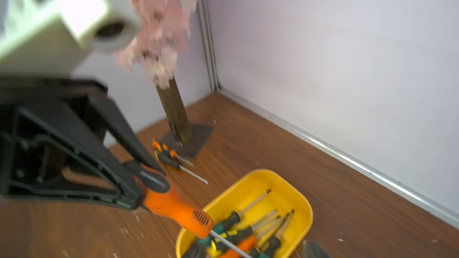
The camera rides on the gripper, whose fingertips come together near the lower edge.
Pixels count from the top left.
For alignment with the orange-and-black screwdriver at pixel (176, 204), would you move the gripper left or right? left
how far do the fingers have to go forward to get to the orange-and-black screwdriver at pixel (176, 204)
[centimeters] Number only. 5.2
